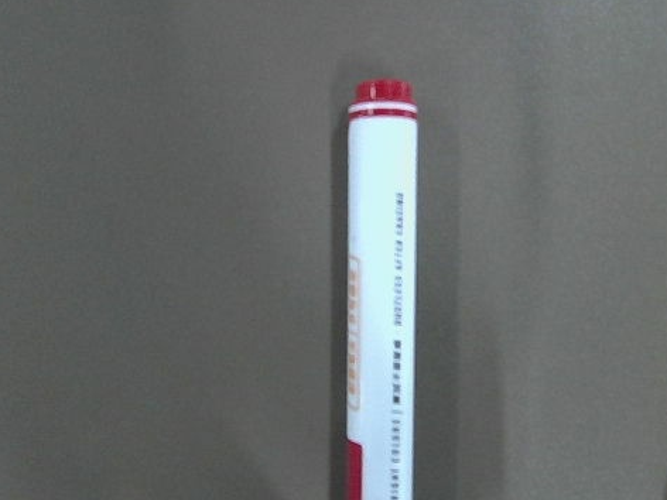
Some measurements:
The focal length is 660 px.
[request] The surface at x=50, y=410 from the surface at x=663, y=482, distance? Use centimetres. Return JSON.
[reply] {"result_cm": 14.7}
[request] Does the photo show a red pen? Return JSON.
[reply] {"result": true}
[request] What's the range from the camera to the surface at x=266, y=237? Use centimetres. Return JSON.
[reply] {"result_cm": 15.6}
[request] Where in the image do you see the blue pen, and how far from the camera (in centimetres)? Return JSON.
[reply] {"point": null, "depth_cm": null}
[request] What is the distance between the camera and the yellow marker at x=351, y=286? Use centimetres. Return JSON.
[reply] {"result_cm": null}
